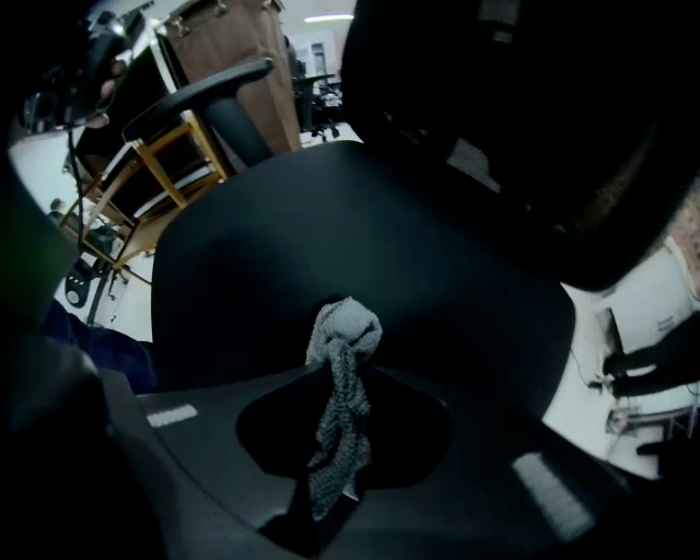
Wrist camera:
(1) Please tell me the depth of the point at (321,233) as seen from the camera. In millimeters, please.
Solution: Approximately 172 millimeters
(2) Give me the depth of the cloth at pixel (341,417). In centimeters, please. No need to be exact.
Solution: Approximately 8 centimeters
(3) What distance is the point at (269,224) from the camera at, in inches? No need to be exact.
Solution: Approximately 7 inches
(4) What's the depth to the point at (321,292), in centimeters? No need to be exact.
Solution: Approximately 15 centimeters
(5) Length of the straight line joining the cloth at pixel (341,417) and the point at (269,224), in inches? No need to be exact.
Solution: Approximately 8 inches
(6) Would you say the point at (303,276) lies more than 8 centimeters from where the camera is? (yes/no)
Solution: Yes
